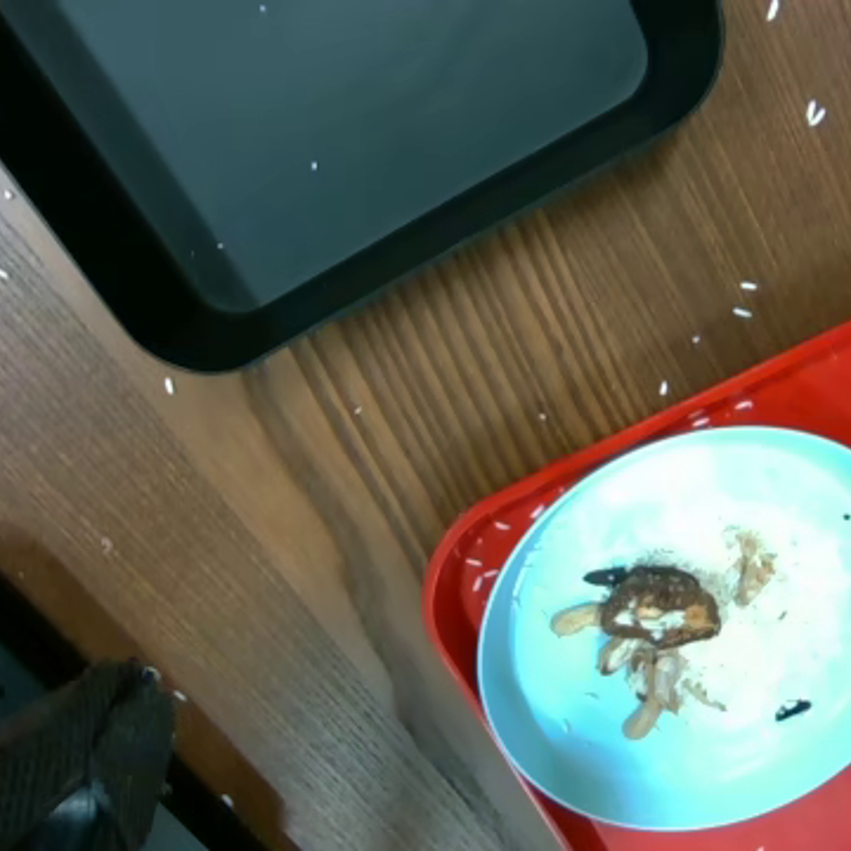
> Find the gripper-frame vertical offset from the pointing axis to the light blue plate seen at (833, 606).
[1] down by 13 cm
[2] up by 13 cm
[1] down by 13 cm
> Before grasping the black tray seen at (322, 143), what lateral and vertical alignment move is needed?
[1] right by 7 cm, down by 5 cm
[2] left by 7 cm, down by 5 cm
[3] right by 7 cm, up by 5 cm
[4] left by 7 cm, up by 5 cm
[4] left by 7 cm, up by 5 cm
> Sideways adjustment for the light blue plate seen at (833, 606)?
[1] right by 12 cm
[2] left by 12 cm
[1] right by 12 cm
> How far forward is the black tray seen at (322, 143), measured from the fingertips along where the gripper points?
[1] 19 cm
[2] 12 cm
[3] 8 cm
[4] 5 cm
[1] 19 cm
